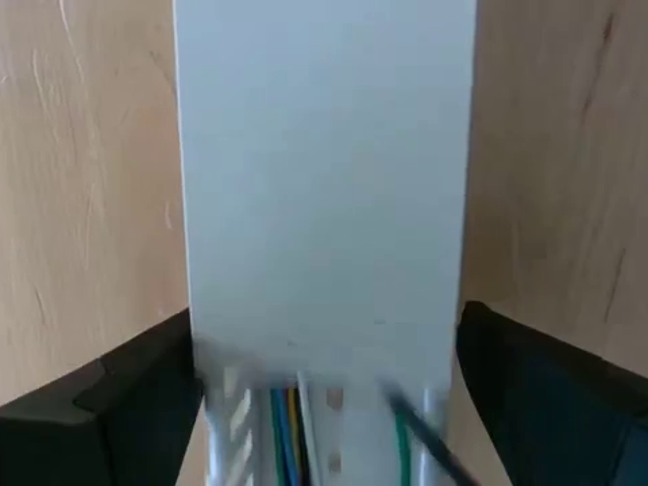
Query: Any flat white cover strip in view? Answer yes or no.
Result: yes
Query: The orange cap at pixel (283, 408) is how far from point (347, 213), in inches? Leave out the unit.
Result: can't see any orange cap
